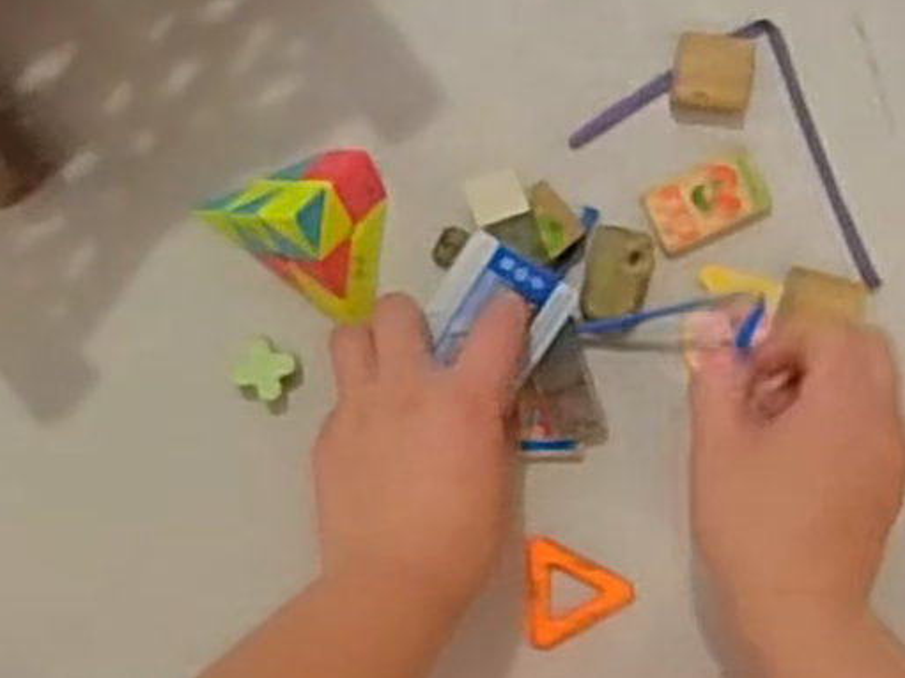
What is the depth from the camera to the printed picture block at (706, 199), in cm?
59.0
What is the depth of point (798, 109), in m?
0.58
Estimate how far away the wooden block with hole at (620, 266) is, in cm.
59.2
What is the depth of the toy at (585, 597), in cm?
61.2
